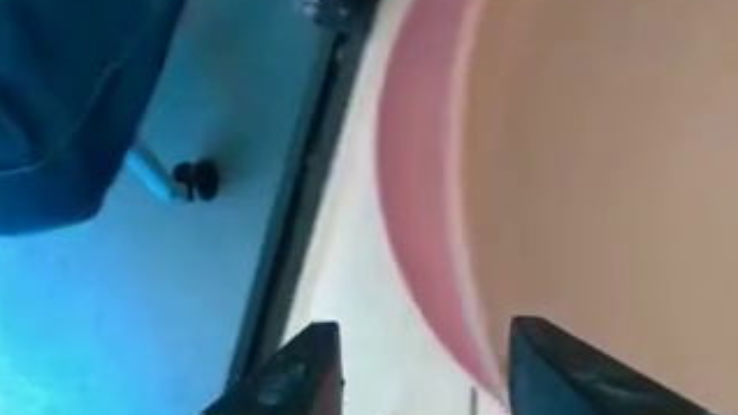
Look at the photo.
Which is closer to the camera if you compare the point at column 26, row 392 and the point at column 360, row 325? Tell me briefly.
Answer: The point at column 360, row 325 is the nearer one.
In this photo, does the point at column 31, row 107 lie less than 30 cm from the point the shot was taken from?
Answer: No
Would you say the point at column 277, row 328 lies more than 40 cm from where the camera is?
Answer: No
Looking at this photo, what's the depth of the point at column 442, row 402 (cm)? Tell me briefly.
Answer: About 27.4 cm.
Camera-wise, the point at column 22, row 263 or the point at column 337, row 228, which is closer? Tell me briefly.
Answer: The point at column 337, row 228 is the nearer one.
